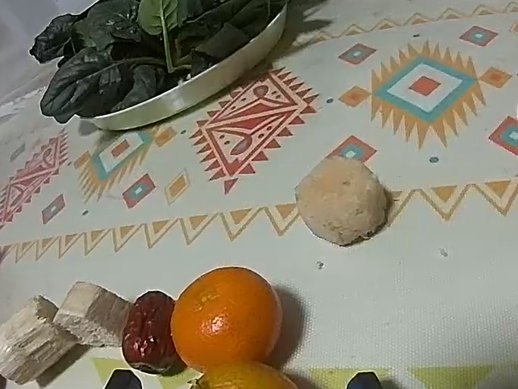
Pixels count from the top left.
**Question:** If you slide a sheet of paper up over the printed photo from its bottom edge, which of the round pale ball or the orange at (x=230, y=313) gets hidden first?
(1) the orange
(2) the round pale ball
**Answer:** (1)

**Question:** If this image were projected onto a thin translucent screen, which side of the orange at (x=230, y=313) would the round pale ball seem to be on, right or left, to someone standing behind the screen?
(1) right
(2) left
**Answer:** (2)

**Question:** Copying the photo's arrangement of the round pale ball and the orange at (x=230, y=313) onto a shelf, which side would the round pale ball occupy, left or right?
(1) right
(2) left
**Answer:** (1)

